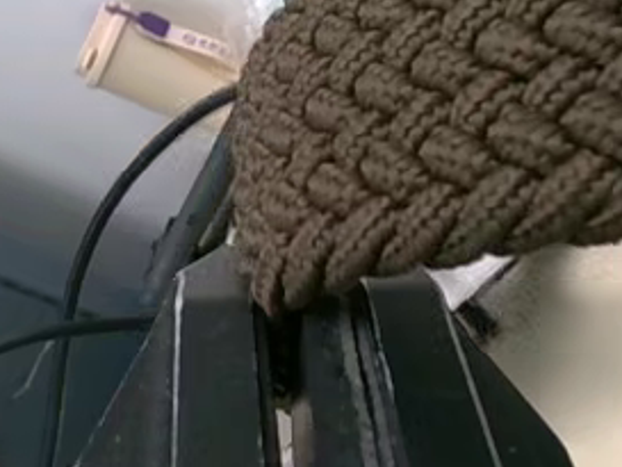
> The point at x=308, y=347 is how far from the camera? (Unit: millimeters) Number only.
74
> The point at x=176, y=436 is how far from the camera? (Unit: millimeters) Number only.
63
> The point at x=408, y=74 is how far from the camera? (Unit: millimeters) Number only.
72
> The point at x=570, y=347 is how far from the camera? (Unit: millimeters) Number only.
290
